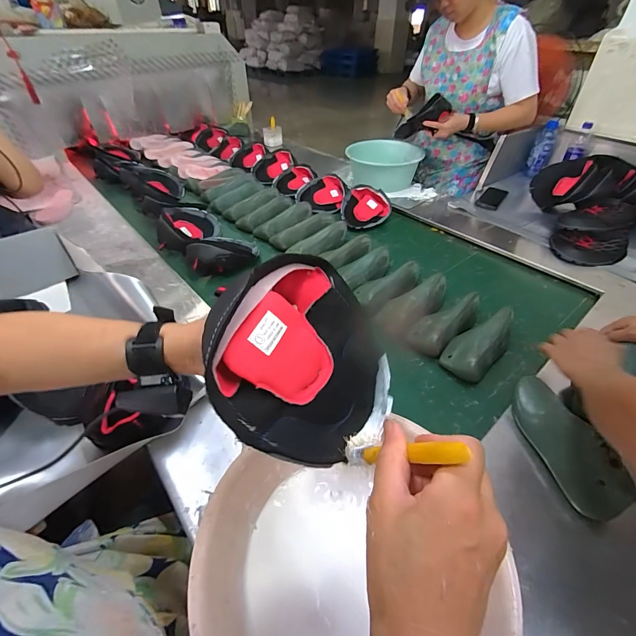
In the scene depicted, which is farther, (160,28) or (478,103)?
(160,28)

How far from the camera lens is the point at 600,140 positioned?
1256 millimetres

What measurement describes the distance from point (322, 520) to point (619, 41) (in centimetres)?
175.8

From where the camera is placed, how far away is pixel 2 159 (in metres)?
0.83

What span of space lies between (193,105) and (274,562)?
227.4 cm

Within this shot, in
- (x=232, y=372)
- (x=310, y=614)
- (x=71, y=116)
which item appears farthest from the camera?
(x=71, y=116)

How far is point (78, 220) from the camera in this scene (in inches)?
46.70

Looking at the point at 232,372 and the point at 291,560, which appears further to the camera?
the point at 291,560

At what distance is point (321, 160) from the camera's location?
1.74 meters

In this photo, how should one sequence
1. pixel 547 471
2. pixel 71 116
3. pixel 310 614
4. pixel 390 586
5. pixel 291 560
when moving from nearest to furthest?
pixel 390 586 < pixel 310 614 < pixel 291 560 < pixel 547 471 < pixel 71 116

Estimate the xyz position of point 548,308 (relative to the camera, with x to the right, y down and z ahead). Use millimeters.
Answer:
(587, -24, 837)

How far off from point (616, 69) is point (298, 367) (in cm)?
166.9

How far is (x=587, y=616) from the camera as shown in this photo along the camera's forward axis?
39.4 centimetres

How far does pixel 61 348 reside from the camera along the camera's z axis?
1.109 feet

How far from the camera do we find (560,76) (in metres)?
1.87

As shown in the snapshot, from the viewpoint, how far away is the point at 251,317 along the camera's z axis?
0.30m

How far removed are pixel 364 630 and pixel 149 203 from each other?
125.3 cm

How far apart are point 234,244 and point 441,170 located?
95.7 centimetres

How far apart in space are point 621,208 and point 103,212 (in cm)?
173.1

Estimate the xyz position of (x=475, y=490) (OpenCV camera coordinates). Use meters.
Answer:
(0.088, 0.096, 0.186)

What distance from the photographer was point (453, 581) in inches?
6.80

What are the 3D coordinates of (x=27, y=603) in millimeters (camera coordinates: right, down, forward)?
(-173, 170, 207)

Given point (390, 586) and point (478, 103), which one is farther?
point (478, 103)
